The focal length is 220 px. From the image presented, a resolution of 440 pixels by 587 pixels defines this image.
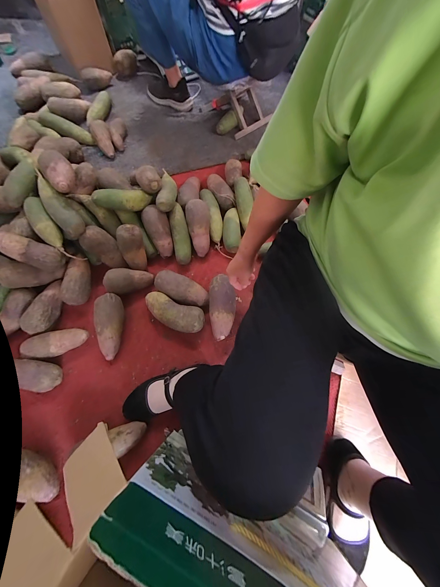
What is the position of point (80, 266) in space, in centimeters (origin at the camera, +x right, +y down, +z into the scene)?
(-41.5, -8.2, 65.1)

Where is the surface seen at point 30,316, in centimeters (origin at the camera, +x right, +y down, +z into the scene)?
(-49.7, 5.9, 57.5)

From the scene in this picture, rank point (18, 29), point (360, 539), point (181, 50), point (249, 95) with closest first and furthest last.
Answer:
point (360, 539) → point (181, 50) → point (249, 95) → point (18, 29)

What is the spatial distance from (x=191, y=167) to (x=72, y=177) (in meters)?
0.463

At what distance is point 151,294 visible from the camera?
64.0 centimetres

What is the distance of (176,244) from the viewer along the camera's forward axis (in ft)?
2.316

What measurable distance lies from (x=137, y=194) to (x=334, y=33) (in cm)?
61.7

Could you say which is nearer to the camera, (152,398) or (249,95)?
(152,398)

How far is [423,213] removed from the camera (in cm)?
13.9

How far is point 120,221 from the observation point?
2.310 ft

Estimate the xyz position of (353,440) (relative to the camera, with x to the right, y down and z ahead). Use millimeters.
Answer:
(333, 366, 546)

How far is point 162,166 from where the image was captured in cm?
89.2

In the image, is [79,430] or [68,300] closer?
[79,430]

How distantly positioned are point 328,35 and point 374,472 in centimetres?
64.1

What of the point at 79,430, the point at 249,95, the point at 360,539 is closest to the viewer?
the point at 360,539

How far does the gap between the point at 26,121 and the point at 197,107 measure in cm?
72.4

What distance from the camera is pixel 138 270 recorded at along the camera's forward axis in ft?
2.178

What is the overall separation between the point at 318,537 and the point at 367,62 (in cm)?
65.6

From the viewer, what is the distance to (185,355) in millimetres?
619

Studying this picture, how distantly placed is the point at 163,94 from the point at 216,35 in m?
0.447

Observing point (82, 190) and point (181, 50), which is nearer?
point (82, 190)

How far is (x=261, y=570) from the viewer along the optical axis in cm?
19.0

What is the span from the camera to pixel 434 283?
6.21 inches
